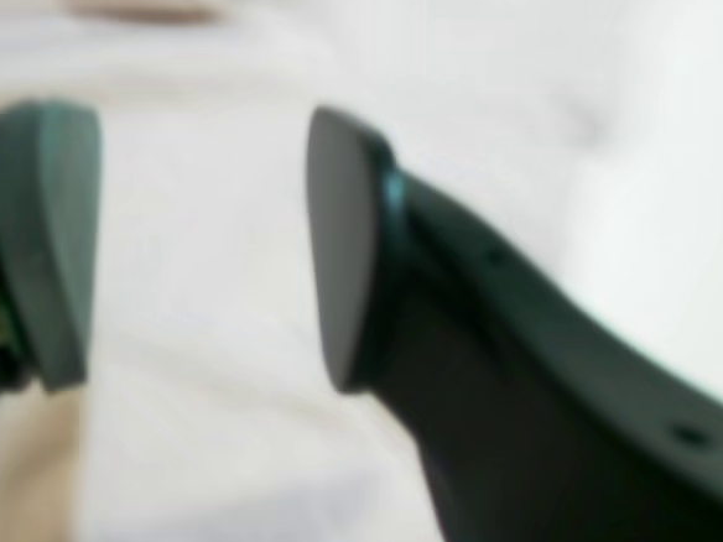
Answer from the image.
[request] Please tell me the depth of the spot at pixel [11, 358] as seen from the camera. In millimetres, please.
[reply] 86
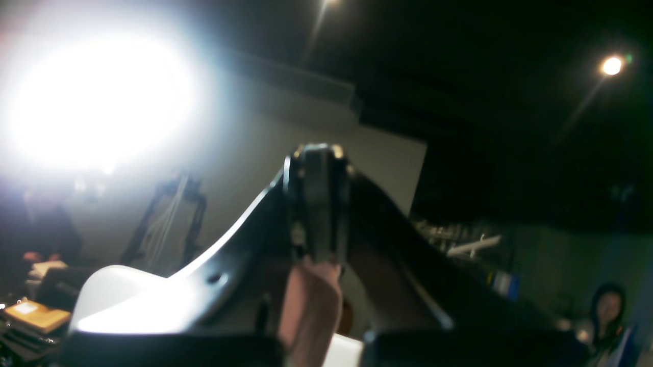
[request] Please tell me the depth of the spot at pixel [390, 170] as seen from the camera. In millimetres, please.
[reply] 2553
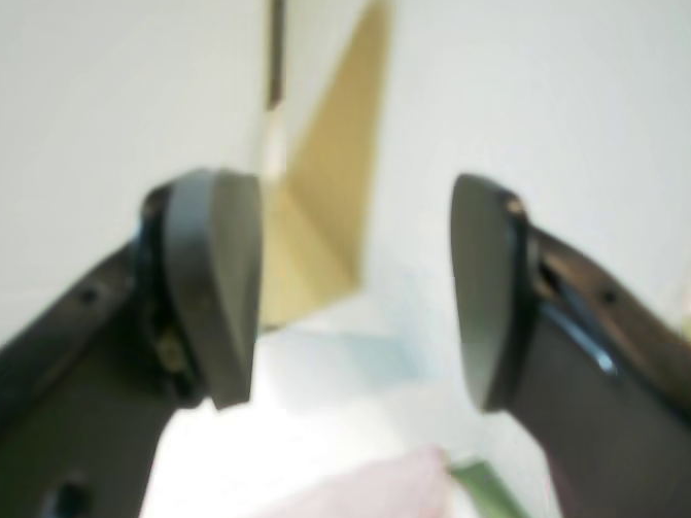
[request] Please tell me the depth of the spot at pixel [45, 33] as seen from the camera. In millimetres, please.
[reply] 437
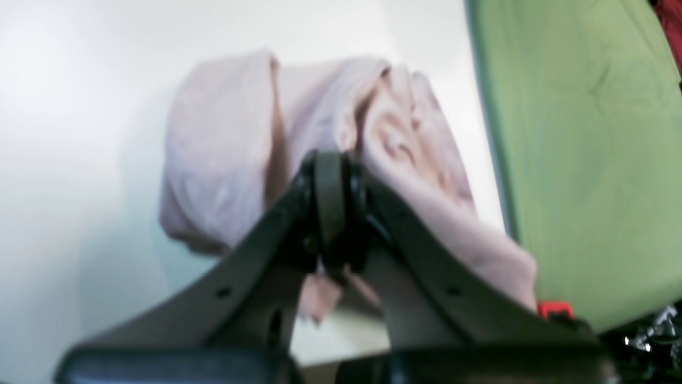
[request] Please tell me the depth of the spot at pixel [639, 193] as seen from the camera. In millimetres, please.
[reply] 293
